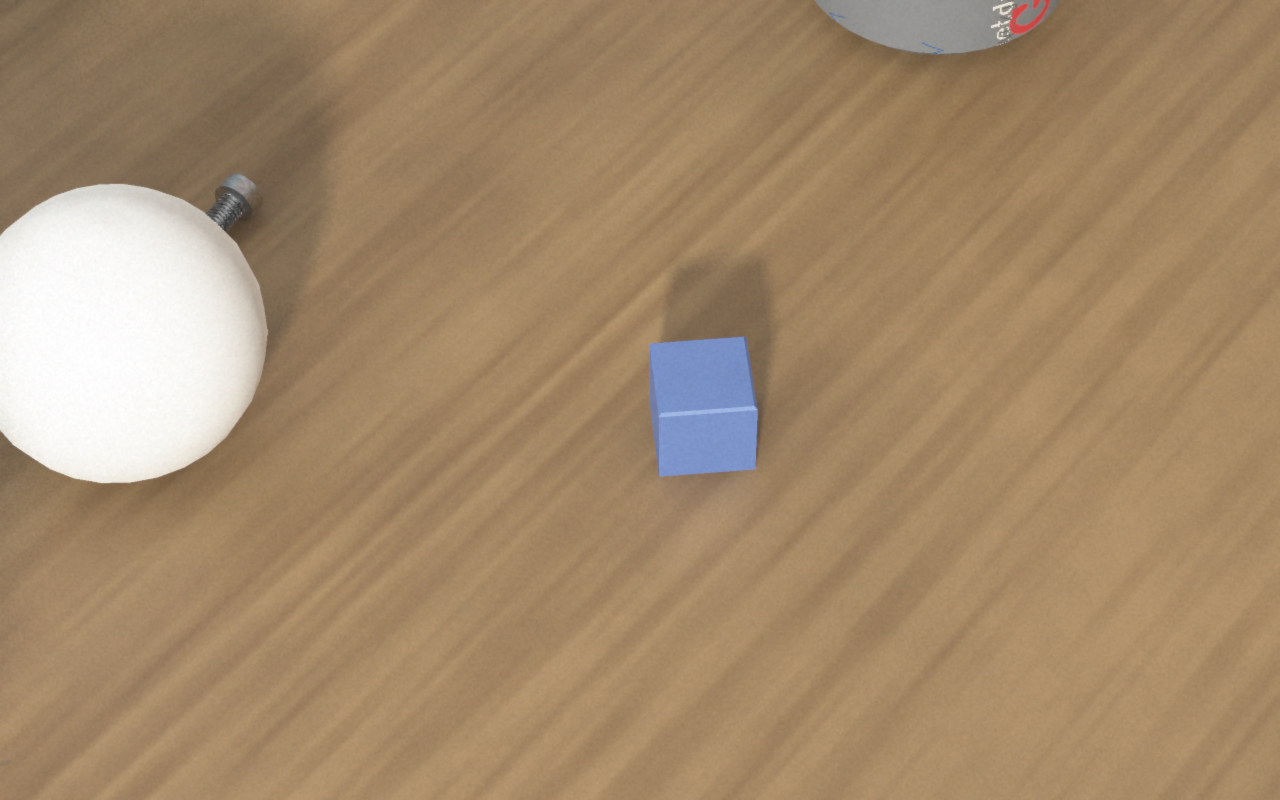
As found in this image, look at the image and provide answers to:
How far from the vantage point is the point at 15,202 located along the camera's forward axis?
2.091 feet

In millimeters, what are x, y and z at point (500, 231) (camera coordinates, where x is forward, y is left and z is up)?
(631, 29, 35)

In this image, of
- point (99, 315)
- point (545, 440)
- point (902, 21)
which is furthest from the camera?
point (902, 21)

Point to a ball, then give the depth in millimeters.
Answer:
(124, 333), 547 millimeters

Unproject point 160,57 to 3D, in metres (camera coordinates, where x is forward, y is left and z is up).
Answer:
(0.666, 0.106, 0.075)

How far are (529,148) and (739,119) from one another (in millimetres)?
46

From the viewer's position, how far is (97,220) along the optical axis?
1.820ft

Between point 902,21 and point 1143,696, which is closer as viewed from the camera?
point 1143,696

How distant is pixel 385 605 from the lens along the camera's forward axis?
1.863ft

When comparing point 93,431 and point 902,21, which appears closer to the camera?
point 93,431

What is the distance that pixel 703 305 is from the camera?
0.617m

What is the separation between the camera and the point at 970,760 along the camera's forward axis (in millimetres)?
544

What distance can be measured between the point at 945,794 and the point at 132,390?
0.538ft

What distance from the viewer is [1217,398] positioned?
23.62 inches

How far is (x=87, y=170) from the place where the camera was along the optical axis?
64.4cm

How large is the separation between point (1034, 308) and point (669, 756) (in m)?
0.132

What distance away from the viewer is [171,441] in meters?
0.560
